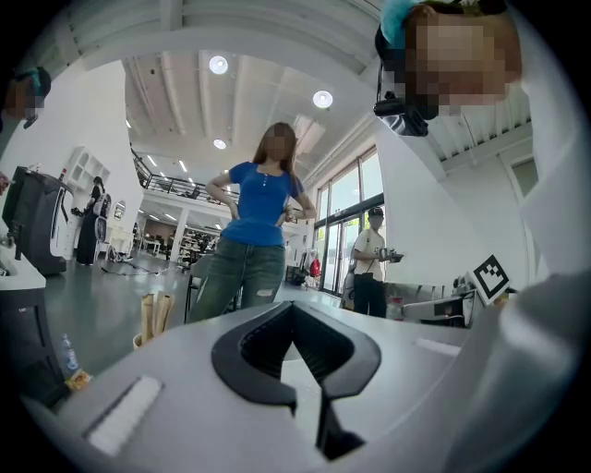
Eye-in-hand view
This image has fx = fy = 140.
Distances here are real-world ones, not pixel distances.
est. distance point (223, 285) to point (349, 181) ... 5.14 m
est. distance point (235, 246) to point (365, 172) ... 4.69 m
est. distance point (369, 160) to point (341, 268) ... 3.54 m
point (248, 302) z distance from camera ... 0.57 m
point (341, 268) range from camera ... 4.03 m
